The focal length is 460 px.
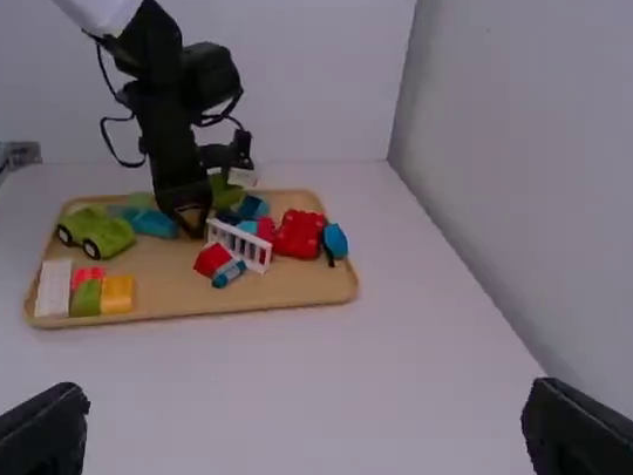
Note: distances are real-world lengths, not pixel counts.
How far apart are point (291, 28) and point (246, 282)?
43.4 centimetres

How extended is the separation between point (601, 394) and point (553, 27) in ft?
1.275

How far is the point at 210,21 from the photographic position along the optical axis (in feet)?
2.332

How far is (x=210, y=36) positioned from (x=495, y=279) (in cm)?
56.3

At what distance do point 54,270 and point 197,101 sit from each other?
258 millimetres

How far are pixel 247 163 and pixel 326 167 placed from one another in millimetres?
296

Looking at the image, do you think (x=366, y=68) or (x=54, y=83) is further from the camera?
(x=366, y=68)

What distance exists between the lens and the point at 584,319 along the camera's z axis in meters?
0.478

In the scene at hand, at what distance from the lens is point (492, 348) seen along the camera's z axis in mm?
518

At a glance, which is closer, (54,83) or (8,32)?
(8,32)

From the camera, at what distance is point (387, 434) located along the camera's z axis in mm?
415

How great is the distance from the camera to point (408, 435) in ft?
1.365

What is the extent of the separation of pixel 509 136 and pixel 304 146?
38.7cm

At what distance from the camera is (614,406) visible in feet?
1.460

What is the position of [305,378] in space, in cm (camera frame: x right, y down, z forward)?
(-1.1, 14.0, 45.7)

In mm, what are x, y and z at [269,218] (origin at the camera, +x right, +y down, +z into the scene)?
(-65, -26, 628)

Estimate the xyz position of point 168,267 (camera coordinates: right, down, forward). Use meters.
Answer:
(-0.186, 0.038, 0.571)

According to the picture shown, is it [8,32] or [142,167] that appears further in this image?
[142,167]

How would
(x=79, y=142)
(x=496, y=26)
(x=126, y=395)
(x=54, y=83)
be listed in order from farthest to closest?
1. (x=79, y=142)
2. (x=54, y=83)
3. (x=496, y=26)
4. (x=126, y=395)

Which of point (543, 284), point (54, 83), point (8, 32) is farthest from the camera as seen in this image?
point (54, 83)

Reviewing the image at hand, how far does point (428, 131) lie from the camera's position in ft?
2.593

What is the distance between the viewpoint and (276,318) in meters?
0.522

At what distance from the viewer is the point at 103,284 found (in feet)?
1.657
